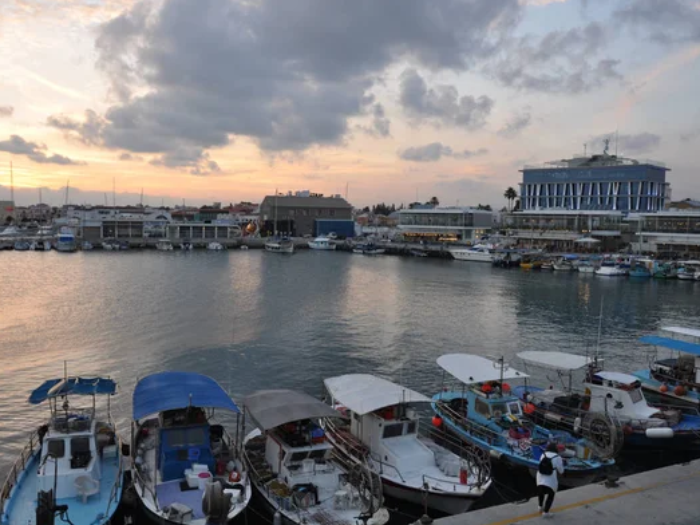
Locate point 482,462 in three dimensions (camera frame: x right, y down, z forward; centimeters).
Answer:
(310, 468, 1283)

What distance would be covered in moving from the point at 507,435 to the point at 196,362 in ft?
51.9

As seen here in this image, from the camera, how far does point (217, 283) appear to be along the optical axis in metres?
53.5

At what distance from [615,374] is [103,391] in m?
15.0

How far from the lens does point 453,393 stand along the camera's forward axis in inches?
727

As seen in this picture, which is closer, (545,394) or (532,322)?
(545,394)

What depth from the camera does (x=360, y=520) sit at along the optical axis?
10572mm

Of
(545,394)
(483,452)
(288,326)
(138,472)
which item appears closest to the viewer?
(138,472)

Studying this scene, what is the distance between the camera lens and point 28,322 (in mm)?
33879

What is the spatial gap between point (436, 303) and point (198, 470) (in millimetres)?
34045

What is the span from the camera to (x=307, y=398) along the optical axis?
1370cm

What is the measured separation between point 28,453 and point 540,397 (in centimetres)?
1456

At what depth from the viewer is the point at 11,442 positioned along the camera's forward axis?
1682 centimetres

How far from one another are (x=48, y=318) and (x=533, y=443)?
31679mm

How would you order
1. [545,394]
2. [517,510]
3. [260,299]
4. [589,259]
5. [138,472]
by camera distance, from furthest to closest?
[589,259] → [260,299] → [545,394] → [138,472] → [517,510]

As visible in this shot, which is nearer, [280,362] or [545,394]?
[545,394]

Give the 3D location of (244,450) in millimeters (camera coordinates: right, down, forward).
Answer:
(-2539, 4528, 13347)

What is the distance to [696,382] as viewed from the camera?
1921cm

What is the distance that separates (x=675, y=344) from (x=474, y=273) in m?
49.3

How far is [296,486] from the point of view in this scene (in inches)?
449

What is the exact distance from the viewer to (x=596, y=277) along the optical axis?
213 ft

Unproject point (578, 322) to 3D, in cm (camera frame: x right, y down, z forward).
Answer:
(1548, 403, 3694)

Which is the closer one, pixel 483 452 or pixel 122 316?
pixel 483 452
